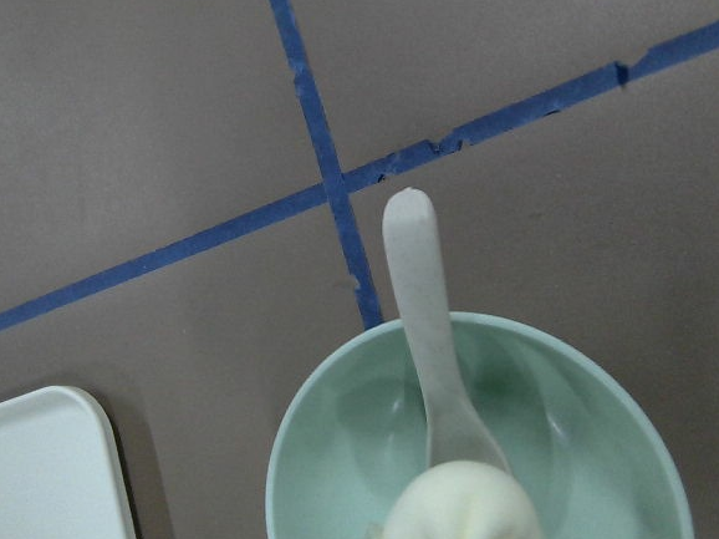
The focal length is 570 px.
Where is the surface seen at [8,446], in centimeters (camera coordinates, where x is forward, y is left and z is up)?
(33.4, 20.1, -10.1)

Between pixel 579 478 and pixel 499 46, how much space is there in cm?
17.4

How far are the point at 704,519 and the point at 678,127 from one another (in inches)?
5.69

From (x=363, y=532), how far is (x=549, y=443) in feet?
0.269

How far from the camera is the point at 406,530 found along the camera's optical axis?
15.2 centimetres

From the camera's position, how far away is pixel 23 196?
0.340 meters

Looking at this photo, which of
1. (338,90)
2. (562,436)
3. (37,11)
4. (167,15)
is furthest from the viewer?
(37,11)

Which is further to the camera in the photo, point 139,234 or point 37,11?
point 37,11

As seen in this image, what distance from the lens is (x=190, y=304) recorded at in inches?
11.51

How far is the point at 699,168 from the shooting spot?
8.23 inches

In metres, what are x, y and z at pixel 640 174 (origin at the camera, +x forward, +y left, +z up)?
(0.217, -0.107, 0.036)

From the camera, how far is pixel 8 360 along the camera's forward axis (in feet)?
1.111

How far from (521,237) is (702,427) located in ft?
0.315

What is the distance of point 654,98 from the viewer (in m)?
0.216

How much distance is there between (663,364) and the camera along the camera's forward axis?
211 millimetres

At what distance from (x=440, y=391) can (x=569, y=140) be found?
0.367ft

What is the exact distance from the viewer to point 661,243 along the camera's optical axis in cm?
21.3

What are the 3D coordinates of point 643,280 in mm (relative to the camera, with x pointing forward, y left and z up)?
(215, -108, -4)

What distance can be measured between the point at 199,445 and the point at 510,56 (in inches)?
9.09

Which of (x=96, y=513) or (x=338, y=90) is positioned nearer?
(x=338, y=90)

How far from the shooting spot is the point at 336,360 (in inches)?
7.82

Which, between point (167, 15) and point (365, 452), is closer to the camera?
point (365, 452)

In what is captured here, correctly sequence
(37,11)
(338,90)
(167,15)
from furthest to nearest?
1. (37,11)
2. (167,15)
3. (338,90)
